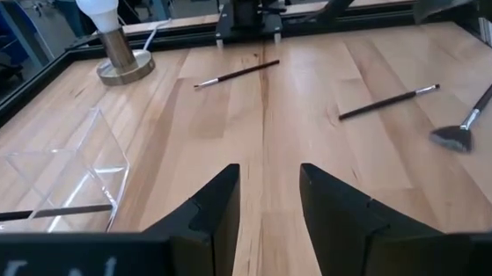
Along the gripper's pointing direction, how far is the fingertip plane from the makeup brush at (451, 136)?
16.9 cm
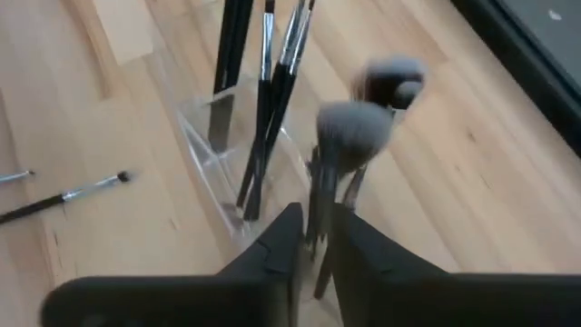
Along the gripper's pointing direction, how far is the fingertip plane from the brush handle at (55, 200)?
9.6 cm
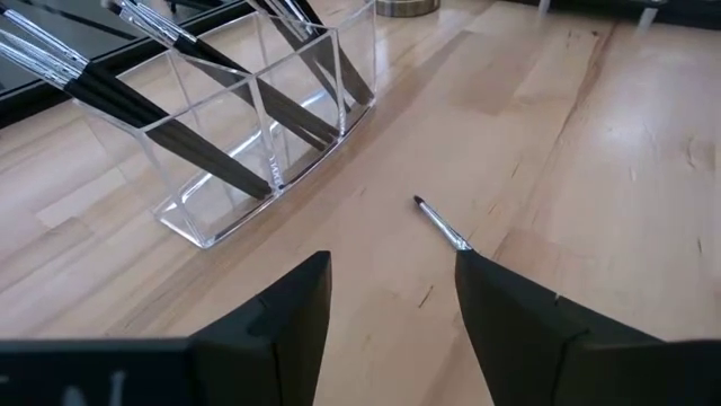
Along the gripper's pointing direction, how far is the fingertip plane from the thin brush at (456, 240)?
8.4 cm
